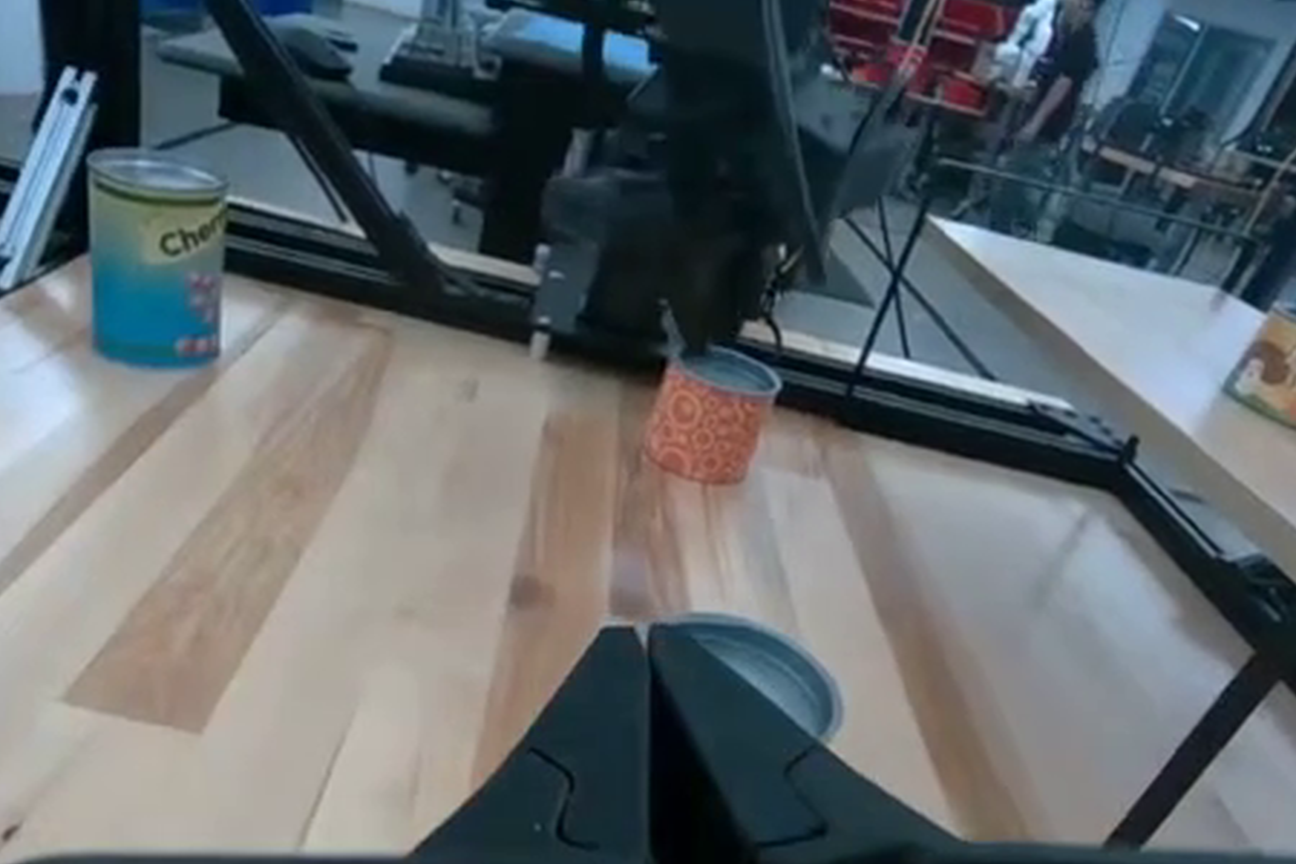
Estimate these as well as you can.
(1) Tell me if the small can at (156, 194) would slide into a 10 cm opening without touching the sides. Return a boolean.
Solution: True
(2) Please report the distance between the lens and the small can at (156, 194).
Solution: 45.3 cm.
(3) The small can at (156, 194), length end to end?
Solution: 10.7 cm.
